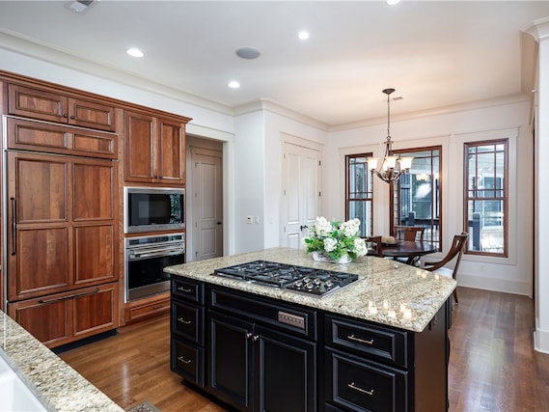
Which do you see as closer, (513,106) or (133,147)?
(133,147)

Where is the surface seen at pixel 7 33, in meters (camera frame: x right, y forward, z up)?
(-2.35, 2.92, 1.52)

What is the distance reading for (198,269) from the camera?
231 cm

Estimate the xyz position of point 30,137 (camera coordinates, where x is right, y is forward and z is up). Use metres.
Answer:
(-2.05, 2.78, 0.58)

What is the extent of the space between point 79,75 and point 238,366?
3.36m

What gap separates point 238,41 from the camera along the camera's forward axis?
10.1ft

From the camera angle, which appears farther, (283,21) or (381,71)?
(381,71)

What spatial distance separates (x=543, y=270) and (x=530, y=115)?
104 inches

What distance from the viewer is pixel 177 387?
2406 mm

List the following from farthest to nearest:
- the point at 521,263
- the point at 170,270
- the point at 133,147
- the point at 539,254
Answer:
the point at 521,263 → the point at 133,147 → the point at 539,254 → the point at 170,270

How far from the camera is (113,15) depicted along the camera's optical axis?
2.67m

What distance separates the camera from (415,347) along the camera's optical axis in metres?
1.32

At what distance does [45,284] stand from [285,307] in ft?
7.71

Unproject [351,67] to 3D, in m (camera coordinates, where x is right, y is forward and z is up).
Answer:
(0.87, 3.57, 1.56)

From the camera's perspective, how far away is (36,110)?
9.23ft

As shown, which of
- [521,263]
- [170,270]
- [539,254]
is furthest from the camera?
[521,263]

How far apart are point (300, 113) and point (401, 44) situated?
2.49 metres

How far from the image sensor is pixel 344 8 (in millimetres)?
2496

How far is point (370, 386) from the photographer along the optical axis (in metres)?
1.42

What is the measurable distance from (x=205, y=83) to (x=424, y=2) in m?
2.65

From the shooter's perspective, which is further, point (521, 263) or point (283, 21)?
point (521, 263)

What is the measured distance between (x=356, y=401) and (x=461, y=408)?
3.73ft

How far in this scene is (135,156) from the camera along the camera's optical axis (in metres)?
3.47
